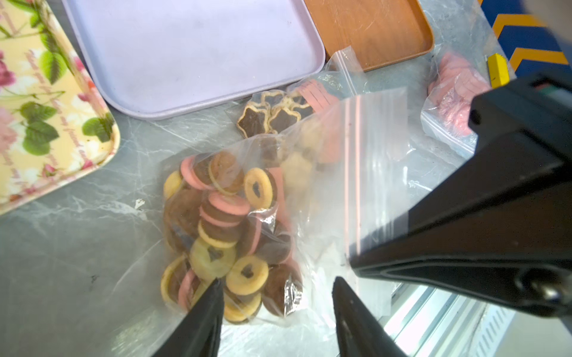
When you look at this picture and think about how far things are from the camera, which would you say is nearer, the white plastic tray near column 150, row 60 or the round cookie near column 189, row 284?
the round cookie
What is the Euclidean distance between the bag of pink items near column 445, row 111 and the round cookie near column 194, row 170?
approx. 33.5 cm
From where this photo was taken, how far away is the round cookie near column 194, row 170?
approx. 14.4 cm
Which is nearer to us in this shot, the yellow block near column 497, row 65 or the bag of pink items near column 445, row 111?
the bag of pink items
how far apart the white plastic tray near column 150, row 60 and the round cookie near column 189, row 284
approx. 17.5 cm
